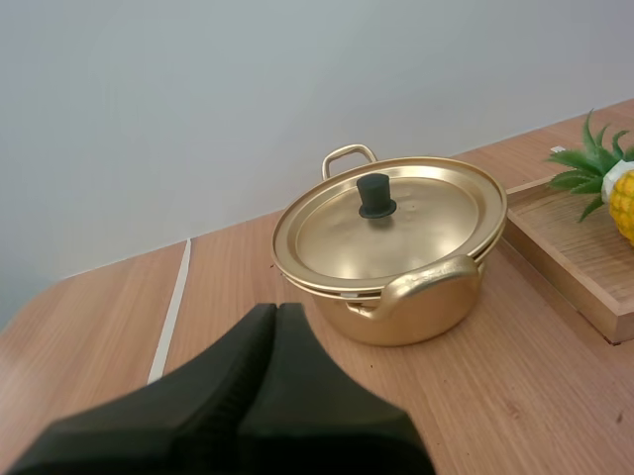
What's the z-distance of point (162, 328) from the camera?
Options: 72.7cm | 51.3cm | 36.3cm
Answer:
36.3cm
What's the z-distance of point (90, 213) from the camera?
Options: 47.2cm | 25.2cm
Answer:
47.2cm
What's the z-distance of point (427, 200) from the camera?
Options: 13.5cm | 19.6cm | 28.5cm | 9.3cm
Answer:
28.5cm
